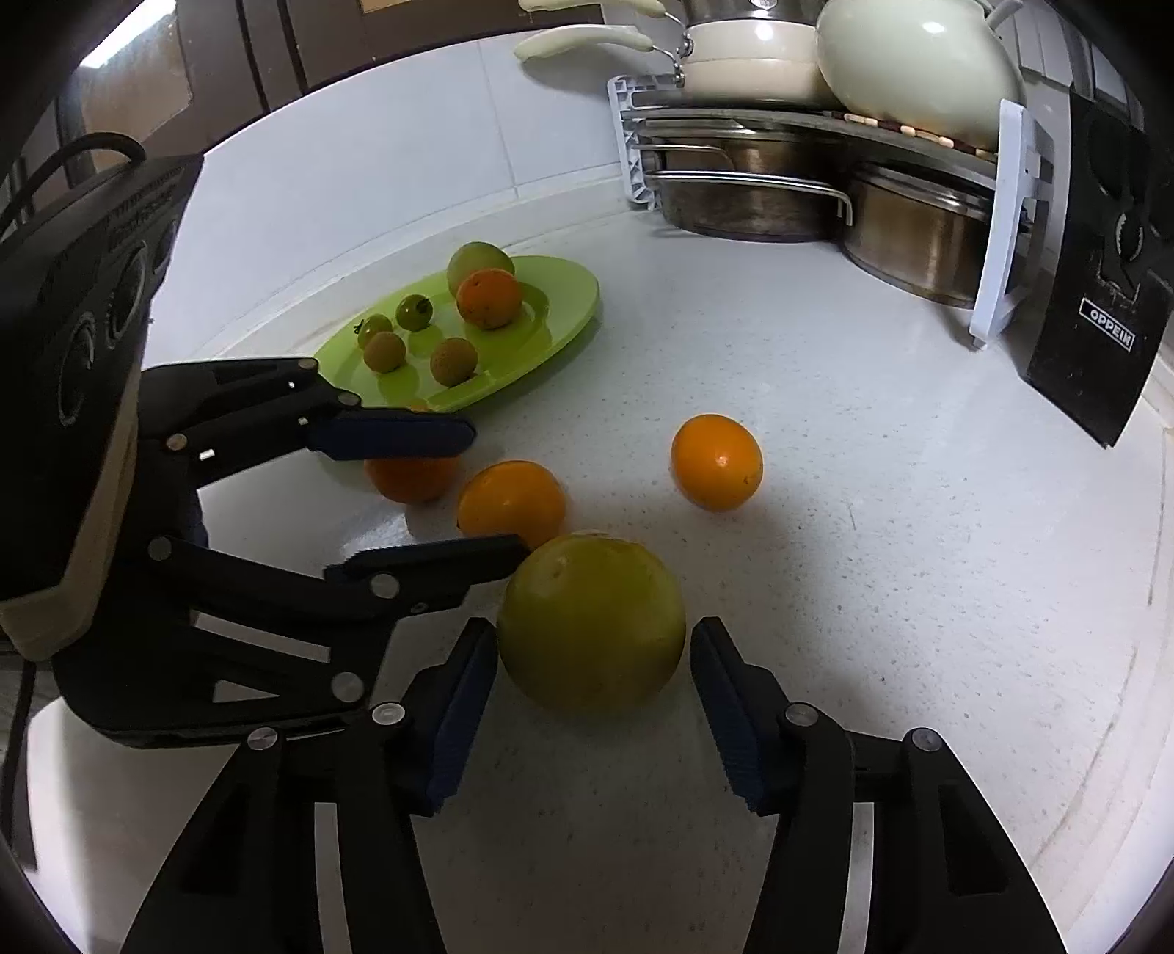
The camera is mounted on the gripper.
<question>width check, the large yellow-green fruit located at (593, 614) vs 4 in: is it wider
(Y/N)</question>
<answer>N</answer>
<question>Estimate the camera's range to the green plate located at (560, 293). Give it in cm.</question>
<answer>27.4 cm</answer>
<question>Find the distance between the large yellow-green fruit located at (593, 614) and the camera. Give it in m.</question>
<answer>0.093 m</answer>
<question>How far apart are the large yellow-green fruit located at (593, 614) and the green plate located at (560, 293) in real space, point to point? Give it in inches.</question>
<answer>9.6 in</answer>
